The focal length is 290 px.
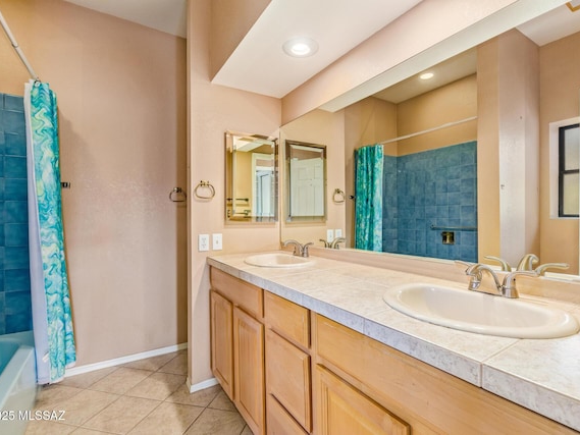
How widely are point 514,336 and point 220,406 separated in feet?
5.83

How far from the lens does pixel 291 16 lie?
4.69 ft

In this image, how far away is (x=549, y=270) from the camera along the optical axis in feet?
3.15

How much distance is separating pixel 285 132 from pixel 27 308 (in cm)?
228

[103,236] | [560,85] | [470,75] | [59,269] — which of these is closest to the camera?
[560,85]

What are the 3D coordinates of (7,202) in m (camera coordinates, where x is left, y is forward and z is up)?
(1.95, 2.10, 0.11)

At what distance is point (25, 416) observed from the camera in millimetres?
1706

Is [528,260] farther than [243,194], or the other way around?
[243,194]

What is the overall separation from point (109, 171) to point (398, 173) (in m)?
2.21

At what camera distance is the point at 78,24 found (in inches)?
90.6

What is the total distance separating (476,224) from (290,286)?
0.82 meters

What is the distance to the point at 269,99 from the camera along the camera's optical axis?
236cm

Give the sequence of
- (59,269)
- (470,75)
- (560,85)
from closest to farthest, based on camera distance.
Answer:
1. (560,85)
2. (470,75)
3. (59,269)

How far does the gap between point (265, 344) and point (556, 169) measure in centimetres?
134

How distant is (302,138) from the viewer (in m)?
2.27

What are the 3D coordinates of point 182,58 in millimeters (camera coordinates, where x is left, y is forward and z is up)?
(965, 2685, 1444)

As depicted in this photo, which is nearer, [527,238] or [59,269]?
[527,238]

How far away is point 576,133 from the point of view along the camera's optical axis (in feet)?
2.98

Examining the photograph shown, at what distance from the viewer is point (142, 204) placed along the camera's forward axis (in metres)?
2.51

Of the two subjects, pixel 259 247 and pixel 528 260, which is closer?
pixel 528 260

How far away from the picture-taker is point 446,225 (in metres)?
1.28

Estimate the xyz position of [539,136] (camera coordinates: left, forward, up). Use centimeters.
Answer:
(-88, 97, 29)

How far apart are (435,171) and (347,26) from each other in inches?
34.0
